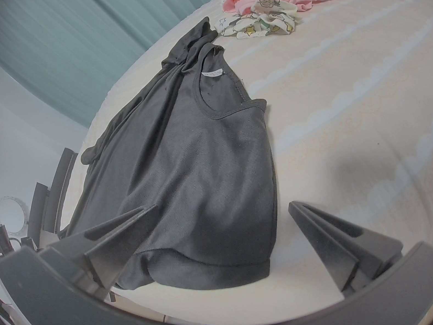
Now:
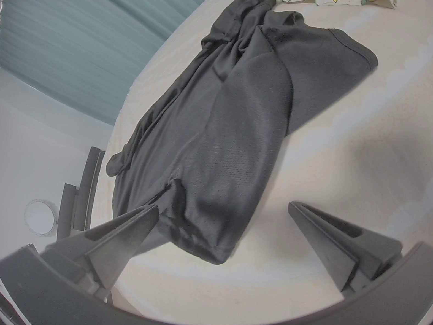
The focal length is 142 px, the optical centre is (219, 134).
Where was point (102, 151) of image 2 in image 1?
[75, 153]
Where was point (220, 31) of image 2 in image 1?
[174, 56]
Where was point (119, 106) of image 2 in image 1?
[96, 109]
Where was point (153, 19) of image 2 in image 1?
[137, 29]
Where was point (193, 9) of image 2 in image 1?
[175, 24]
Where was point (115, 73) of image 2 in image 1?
[96, 76]
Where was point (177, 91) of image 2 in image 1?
[142, 98]
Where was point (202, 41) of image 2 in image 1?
[162, 62]
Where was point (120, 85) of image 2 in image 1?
[99, 89]
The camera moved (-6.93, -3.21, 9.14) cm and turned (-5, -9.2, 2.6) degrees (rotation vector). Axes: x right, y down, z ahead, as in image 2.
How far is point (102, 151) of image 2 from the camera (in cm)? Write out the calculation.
In image 1: (75, 153)
Lens distortion: too large to triangulate
Depth by eye ≈ 180.8 cm
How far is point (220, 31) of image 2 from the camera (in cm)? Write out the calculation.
In image 1: (174, 56)
Lens distortion: too large to triangulate
Depth by eye ≈ 21.1 cm
